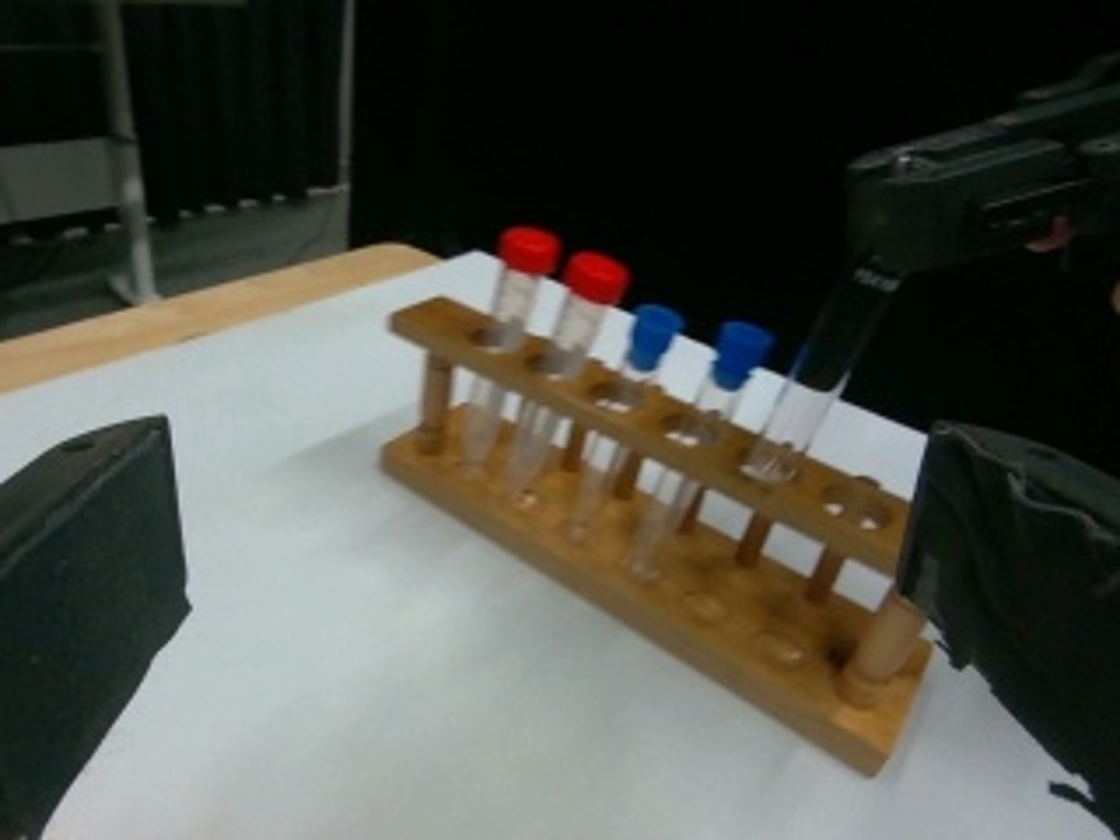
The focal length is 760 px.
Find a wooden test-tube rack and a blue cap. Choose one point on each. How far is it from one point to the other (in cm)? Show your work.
Wooden test-tube rack: at (820, 656), depth ≈ 28.6 cm
Blue cap: at (743, 341), depth ≈ 25.4 cm
Difference in the image plane ≈ 12.3 cm
Depth difference = 28.6 - 25.4 = 3.2 cm
Distance = √(difference in the image plane² + depth difference²) = √(12.3² + 3.2²) = 12.7 cm
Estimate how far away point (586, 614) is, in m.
0.31
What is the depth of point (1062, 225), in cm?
18.5
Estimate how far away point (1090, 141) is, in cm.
20.2
